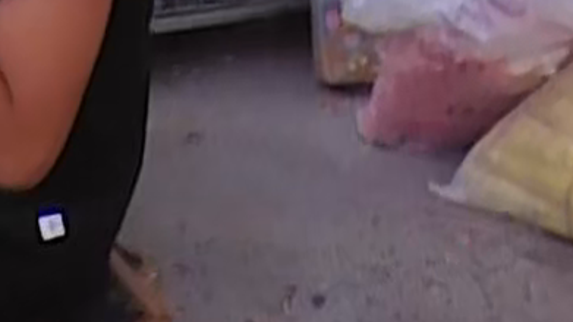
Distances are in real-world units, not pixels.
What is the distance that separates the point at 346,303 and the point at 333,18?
0.56 meters

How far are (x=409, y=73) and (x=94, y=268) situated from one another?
0.74 meters

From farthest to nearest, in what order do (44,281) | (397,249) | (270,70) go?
(270,70), (397,249), (44,281)

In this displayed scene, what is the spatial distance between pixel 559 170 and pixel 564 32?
0.624ft

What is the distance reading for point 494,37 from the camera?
4.887 feet

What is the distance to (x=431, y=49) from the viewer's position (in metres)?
1.49

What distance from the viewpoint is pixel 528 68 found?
1566 mm

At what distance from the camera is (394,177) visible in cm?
166.1

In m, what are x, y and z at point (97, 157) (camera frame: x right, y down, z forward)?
(-0.135, -0.003, 0.808)

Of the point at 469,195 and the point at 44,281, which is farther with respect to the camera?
the point at 469,195

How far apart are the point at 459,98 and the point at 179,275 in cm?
46.9

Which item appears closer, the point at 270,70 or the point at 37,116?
the point at 37,116

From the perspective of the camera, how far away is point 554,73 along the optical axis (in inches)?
61.55

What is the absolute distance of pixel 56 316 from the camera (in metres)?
0.87

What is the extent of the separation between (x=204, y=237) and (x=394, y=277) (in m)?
0.25

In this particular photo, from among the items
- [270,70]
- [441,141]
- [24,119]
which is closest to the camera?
[24,119]

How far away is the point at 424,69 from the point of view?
4.903 ft

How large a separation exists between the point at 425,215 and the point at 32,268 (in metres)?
0.86

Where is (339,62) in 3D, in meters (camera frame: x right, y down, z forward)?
(0.087, -0.163, 1.863)

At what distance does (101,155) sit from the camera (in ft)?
2.66

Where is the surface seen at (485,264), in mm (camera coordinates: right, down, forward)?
(269, 140, 1532)

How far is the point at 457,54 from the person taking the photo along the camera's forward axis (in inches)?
58.84

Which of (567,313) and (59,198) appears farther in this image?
(567,313)
